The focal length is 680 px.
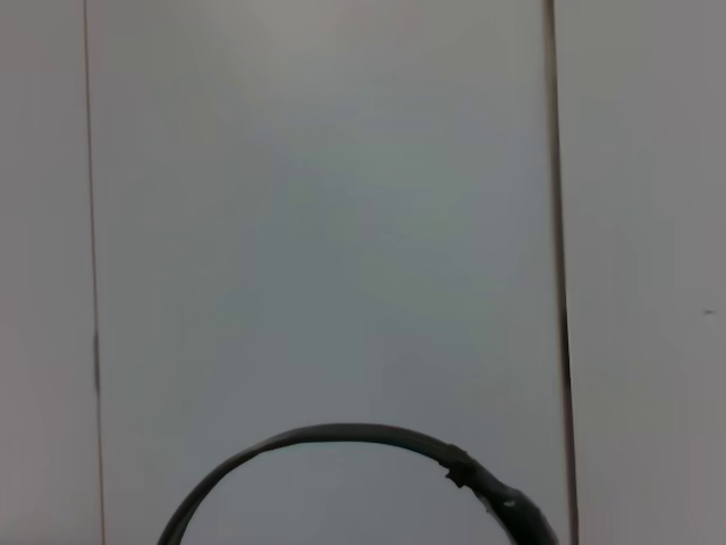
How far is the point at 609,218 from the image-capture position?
39.3 cm

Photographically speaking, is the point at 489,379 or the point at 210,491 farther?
the point at 210,491

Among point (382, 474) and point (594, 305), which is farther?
point (382, 474)

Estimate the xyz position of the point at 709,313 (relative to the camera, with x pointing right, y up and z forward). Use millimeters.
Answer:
(180, -21, 369)

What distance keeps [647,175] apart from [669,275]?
0.057m

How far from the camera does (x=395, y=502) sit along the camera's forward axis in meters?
0.457

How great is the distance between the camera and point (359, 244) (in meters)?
0.472

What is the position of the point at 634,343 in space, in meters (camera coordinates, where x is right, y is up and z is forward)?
(0.148, -0.039, 0.387)

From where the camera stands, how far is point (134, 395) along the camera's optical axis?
571mm

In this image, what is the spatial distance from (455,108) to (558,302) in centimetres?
13.9

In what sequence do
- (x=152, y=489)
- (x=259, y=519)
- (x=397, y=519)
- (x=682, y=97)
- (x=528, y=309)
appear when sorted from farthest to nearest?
1. (x=152, y=489)
2. (x=259, y=519)
3. (x=397, y=519)
4. (x=528, y=309)
5. (x=682, y=97)

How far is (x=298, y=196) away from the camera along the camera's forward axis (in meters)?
0.495

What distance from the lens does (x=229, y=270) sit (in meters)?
0.525

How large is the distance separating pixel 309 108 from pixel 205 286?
160 mm

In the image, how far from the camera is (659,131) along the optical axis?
38.1 cm

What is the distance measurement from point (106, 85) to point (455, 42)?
1.034 ft

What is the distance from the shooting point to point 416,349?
1.478 feet

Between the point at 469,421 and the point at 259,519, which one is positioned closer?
the point at 469,421

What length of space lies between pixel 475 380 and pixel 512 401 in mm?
25

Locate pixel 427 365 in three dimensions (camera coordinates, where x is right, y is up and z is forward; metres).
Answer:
(0.037, -0.059, 0.447)

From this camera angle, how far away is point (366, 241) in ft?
1.538

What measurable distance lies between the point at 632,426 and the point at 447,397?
11.1 centimetres

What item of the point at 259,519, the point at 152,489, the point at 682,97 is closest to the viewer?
the point at 682,97
